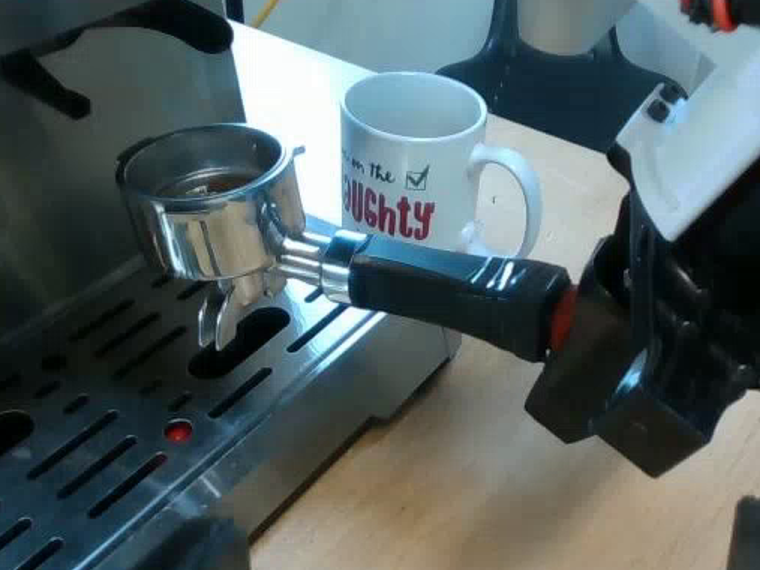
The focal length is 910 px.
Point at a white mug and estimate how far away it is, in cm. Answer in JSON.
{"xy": [417, 155], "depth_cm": 47.6}
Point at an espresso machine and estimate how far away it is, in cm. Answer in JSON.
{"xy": [117, 432], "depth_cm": 35.4}
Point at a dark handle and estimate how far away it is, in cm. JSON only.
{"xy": [495, 299], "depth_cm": 27.9}
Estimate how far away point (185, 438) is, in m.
0.358
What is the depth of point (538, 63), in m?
1.147
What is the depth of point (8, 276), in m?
0.372
